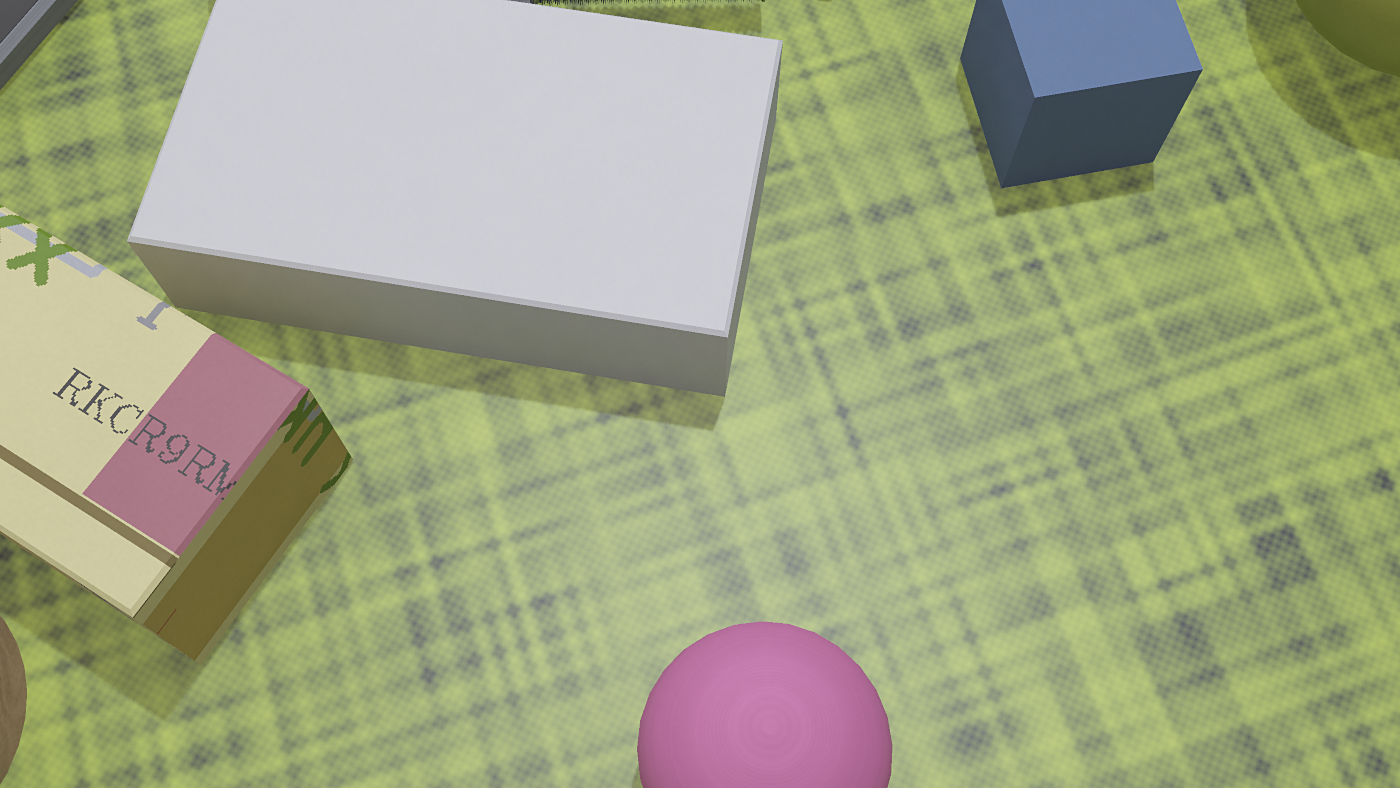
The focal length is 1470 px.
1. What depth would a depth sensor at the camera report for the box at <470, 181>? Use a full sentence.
The box at <470, 181> appears at a camera distance of 26.9 centimetres.
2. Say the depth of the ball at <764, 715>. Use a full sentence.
In this image, the depth of the ball at <764, 715> is roughly 21.9 centimetres.
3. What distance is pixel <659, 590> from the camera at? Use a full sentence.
The depth at pixel <659, 590> is 26.9 centimetres.
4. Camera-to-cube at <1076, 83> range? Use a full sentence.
Along the camera's viewing axis, the cube at <1076, 83> is 27.3 centimetres out.
